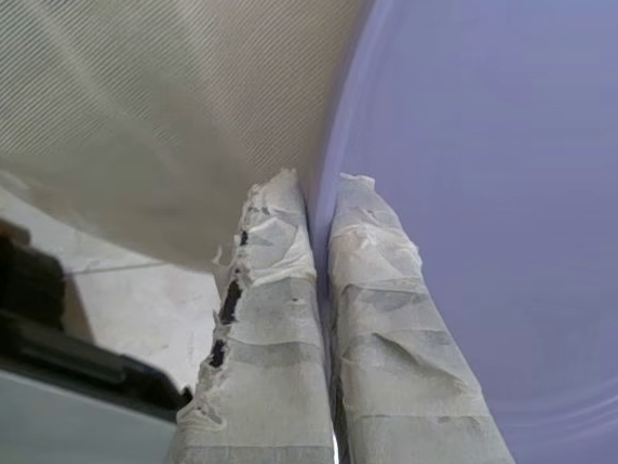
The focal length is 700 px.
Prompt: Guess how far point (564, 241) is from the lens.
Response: 0.187 meters

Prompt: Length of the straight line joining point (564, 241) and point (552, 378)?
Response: 0.041 meters

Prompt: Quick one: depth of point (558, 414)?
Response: 0.206 meters

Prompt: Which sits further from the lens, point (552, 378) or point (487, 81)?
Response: point (552, 378)

